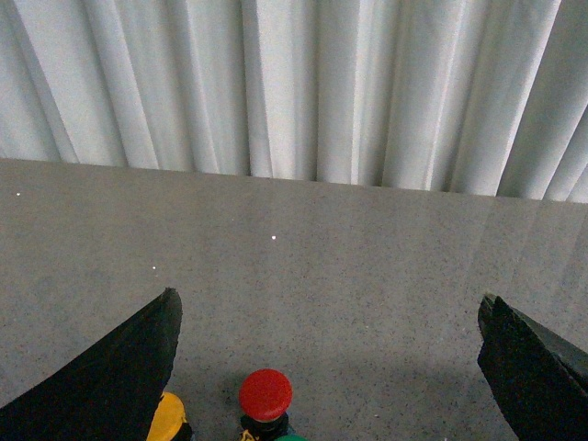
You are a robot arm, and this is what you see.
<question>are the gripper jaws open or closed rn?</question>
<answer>open</answer>
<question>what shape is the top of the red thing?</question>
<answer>It's round, like a disc.</answer>
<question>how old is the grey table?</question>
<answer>Can't tell the table's age from a photo.</answer>
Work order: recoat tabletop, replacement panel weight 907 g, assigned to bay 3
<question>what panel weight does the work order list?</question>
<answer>907 g</answer>
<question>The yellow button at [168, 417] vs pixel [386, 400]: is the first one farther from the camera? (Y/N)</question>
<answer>N</answer>
